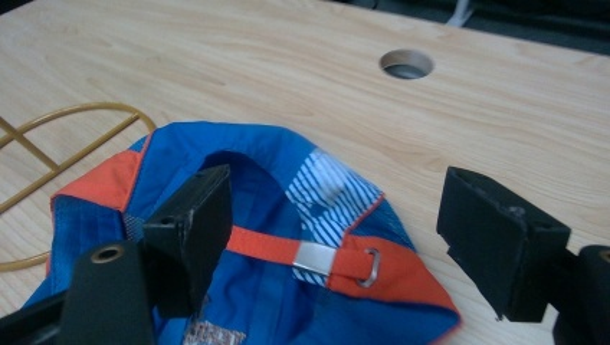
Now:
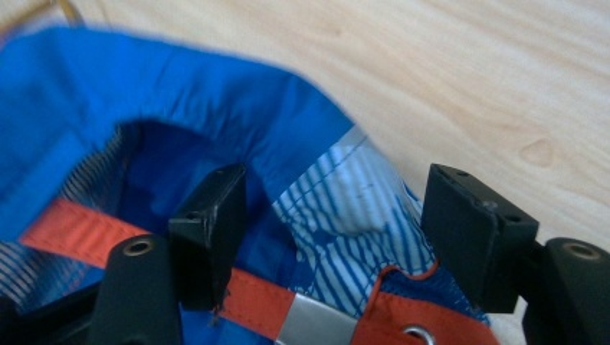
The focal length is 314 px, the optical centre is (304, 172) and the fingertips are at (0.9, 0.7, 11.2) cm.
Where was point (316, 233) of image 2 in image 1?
[311, 206]
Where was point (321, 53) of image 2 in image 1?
[303, 126]
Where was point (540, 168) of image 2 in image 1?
[437, 173]
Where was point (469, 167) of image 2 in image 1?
[396, 177]
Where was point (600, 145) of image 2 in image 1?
[471, 157]
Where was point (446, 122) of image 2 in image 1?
[380, 155]
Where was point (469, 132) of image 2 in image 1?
[394, 159]
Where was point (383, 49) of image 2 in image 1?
[339, 120]
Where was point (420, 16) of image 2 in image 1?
[359, 99]
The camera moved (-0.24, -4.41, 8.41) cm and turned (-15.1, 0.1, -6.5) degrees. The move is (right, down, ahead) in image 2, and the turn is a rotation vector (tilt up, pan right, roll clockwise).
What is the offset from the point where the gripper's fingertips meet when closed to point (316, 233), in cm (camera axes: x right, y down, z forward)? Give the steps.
Match in image 1: (311, 206)
Lens distortion: small
With the camera's turn undone = (311, 206) rotated by (15.1, -0.1, 6.5) degrees = (311, 123)
Parallax in y = 123 − 233 = -110 px
Pixels from centre = 123 − 172 = -49 px
Depth = (focal length × move down − pixels from centre × move ahead) / parallax = (314 × (-4.41) − (-49) × 8.41) / (-110) = (-1384.74 − (-412.09)) / (-110) = -972.65 / (-110) = 8.8 cm
Right of the camera = (x − centre x) × depth / focal length = (316 − 304) × 8.8 / 314 = 0.3 cm
Down from the camera = (y − centre y) × depth / focal length = (233 − 172) × 8.8 / 314 = 1.7 cm
From the fingertips = (right, down, depth) − fingertips = (0.3, 1.7, 8.8) − (0.9, 0.7, 11.2) = (-0.6, 1.0, -2.4) cm
Would closing now pinch that exact spot? maybe
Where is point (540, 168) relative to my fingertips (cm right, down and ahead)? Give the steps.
Match in image 1: (437, 173)
Lens distortion: small
With the camera's turn undone = (437, 173) rotated by (15.1, -0.1, 6.5) degrees = (444, 104)
Parallax in x = 444 − 540 = -96 px
Pixels from centre = 444 − 304 = 140 px
Depth = (focal length × move right − pixels from centre × move ahead) / parallax = (314 × (-0.24) − 140 × 8.41) / (-96) = (-75.36 − 1177.4) / (-96) = -1252.76 / (-96) = 13.0 cm
Right of the camera ≈ 9.9 cm
Down from the camera ≈ -0.1 cm
From the fingertips = (right, down, depth) − fingertips = (9.9, -0.1, 13.0) − (0.9, 0.7, 11.2) = (9.0, -0.8, 1.8) cm
Would closing now pinch that exact spot? no
